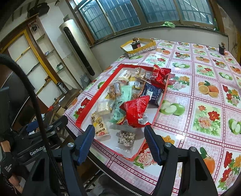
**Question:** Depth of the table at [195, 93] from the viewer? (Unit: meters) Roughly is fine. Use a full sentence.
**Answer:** The z-distance from the camera to the table at [195, 93] is 0.21 meters.

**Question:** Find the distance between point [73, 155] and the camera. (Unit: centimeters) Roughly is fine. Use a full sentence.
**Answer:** Point [73, 155] has a depth from the camera of 7 centimeters.

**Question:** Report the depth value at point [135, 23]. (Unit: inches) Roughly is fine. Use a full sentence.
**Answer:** The z-distance from the camera to point [135, 23] is 47 inches.

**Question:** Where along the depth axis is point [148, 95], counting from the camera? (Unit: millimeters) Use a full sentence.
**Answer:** The distance between the lens and point [148, 95] is 203 millimeters.

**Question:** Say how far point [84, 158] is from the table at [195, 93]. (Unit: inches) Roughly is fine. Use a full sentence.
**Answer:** The real-world distance between point [84, 158] and the table at [195, 93] is approximately 12 inches.

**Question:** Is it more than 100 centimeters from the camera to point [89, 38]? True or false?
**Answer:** true

